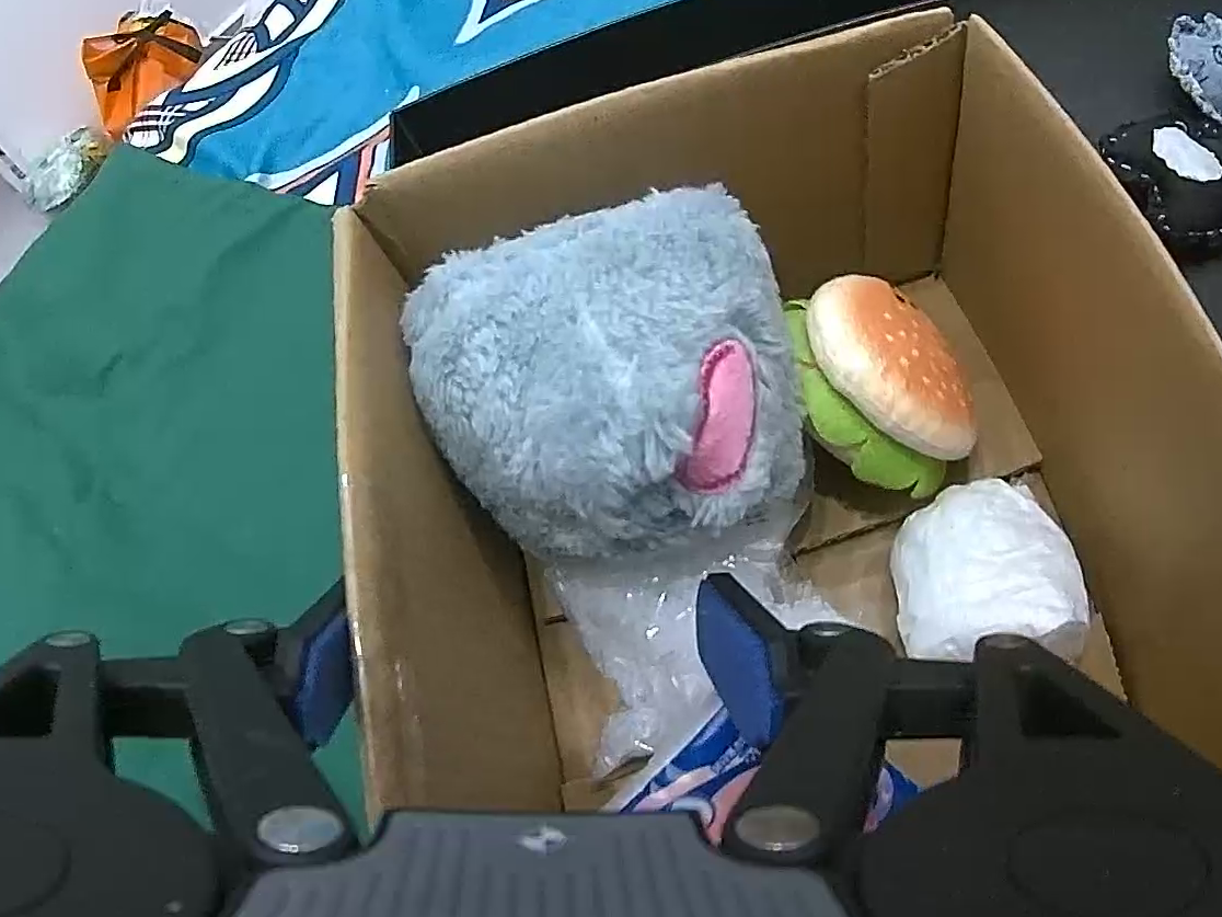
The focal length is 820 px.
**Question:** If this photo were rotated a quarter turn anticlockwise, which part would the green cloth near (x=115, y=457) end up in, bottom or top?
**Answer:** bottom

**Question:** Measuring x from the photo's centre, increasing to the right, is the green cloth near (x=115, y=457)'s horizontal error positive or negative?
**Answer:** negative

